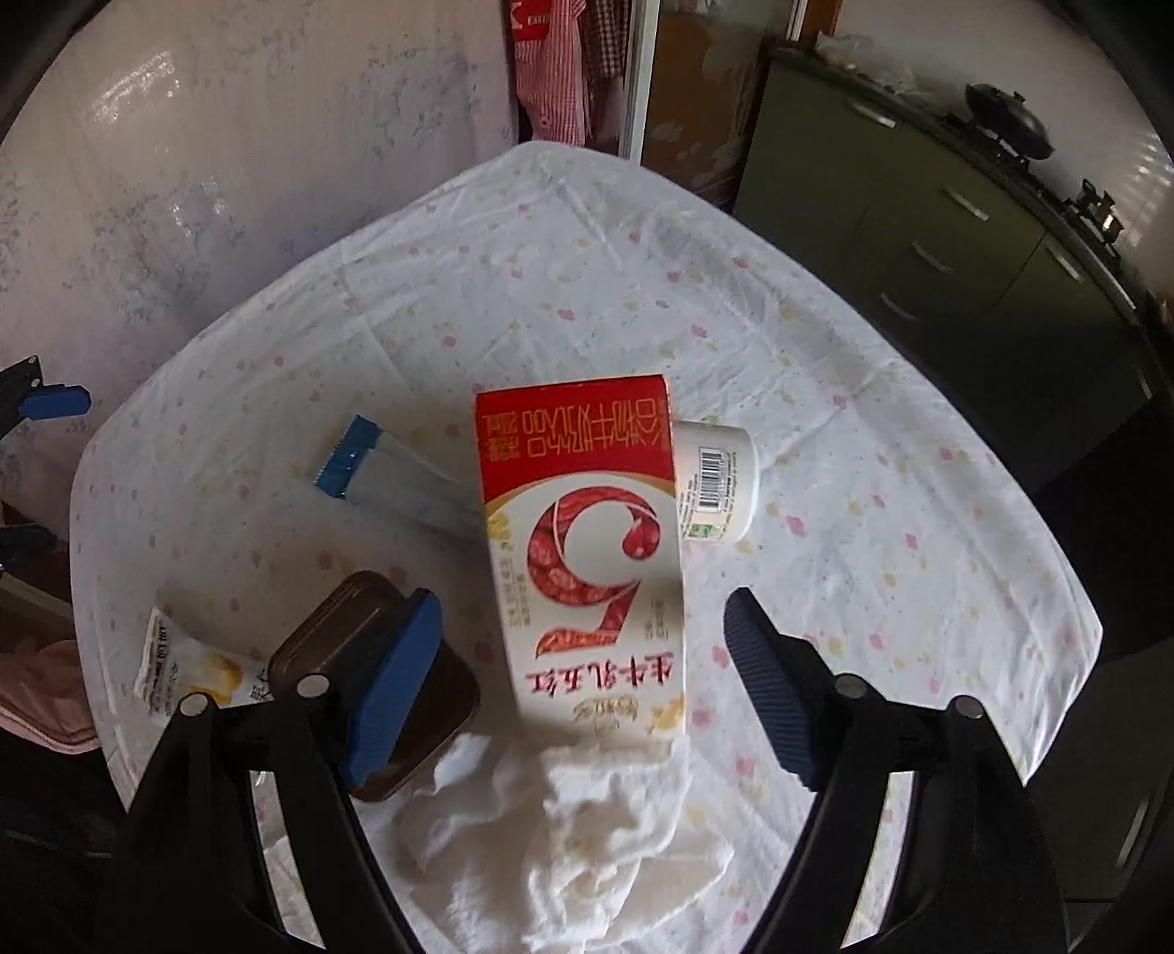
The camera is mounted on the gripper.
In the actual world, the white bottle at (x=716, y=481) is how far from the blue-tipped sachet at (x=389, y=478)?
About 12.8cm
Do you know how wide the red-and-white milk carton is?
About 5.0cm
What depth does the camera see the brown tray at?
About 13.3cm
how far away is the blue-tipped sachet from the camera in this shot
About 17.6cm
